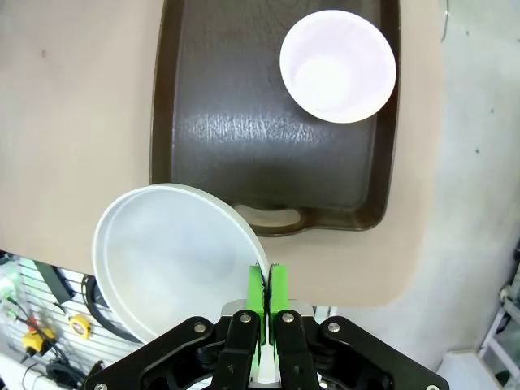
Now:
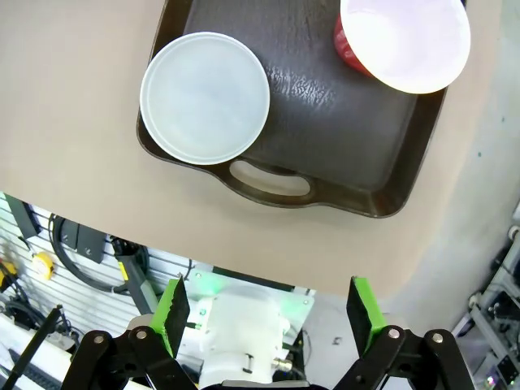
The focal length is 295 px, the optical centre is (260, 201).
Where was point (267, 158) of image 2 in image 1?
[262, 198]
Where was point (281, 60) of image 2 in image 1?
[255, 117]
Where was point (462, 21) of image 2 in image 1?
[385, 49]
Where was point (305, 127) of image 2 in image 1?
[286, 167]
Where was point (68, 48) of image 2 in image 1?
[80, 131]
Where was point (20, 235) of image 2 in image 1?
[55, 301]
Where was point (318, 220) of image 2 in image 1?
[315, 243]
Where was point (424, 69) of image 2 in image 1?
[358, 100]
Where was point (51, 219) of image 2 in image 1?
[83, 283]
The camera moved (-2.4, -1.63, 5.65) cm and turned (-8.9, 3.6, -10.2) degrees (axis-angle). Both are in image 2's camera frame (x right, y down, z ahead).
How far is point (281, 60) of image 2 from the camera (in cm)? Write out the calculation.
In image 1: (255, 117)
Lens distortion: too large to triangulate
Estimated depth ~ 26.2 cm
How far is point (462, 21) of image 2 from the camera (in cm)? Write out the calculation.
In image 1: (385, 49)
Lens distortion: too large to triangulate
Estimated depth ~ 14.3 cm
